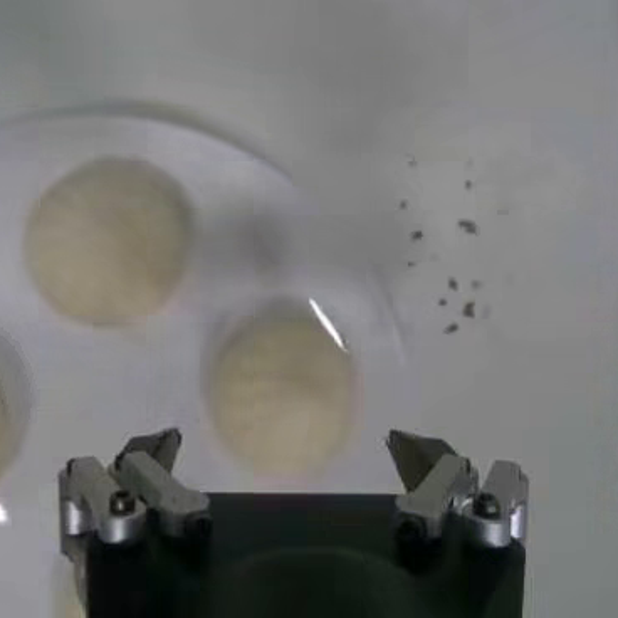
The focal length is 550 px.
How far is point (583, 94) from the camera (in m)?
0.414
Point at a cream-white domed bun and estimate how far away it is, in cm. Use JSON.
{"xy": [106, 247], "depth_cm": 29.2}
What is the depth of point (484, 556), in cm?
14.4
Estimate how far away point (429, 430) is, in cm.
34.5
